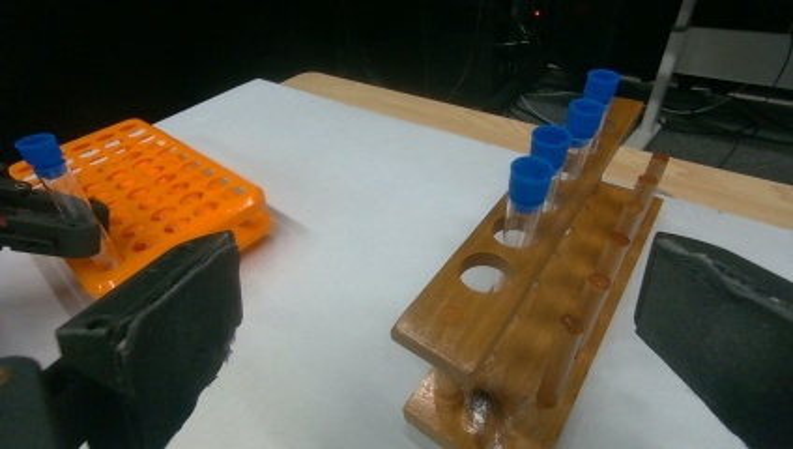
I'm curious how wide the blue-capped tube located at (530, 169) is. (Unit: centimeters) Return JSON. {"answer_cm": 1.3}
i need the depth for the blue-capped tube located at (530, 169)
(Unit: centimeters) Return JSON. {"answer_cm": 16.1}
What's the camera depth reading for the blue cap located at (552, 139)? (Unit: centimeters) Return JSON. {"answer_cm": 17.9}
